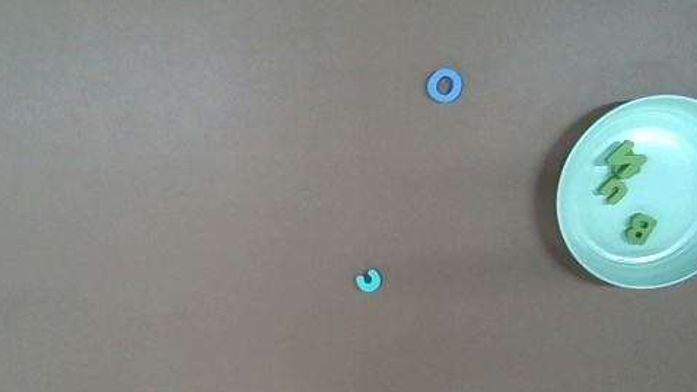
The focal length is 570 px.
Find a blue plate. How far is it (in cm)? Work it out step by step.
Pixel: (675, 216)
Endpoints: (654, 96), (654, 287)
Apparent size = 287 − 96 = 191 px
True size ≈ 19.7 cm
Depth = focal length × true size ÷ apparent size = 570 × 19.7 ÷ 191 = 58.8 cm
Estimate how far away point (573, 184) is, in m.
0.587
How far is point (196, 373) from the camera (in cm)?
64.9
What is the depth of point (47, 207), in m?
0.608
